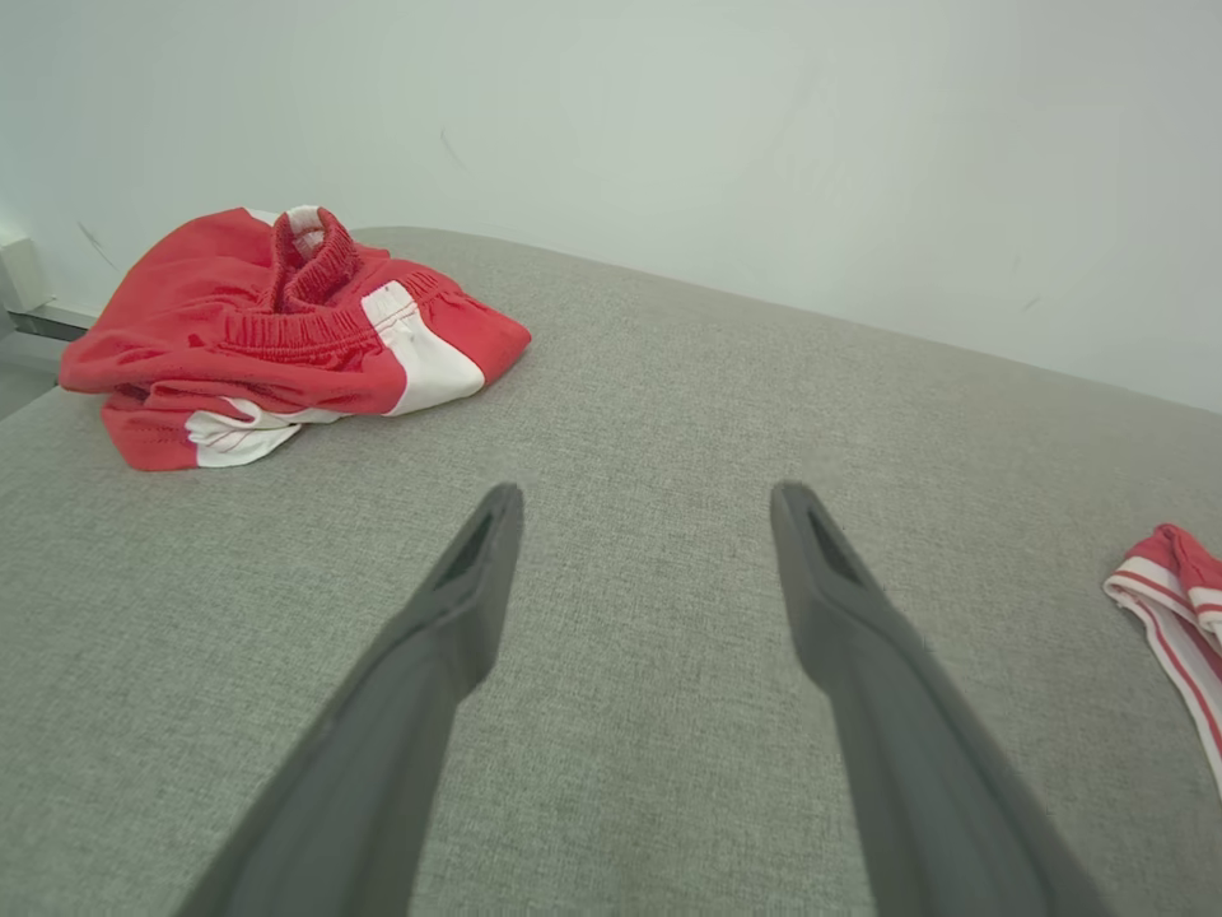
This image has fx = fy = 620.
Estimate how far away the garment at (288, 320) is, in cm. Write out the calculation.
Real span ≈ 17.3 cm
Opposite edges: (67, 387), (441, 274)
Span in the image = sqrt((441 - 67)^2 + (387 - 274)^2) = 391 px
Distance = focal length * real span / span in the image = 620 * 17.3 / 391 = 27.4 cm
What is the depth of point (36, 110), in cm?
64.4
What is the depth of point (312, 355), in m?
0.276
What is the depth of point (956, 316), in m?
0.621
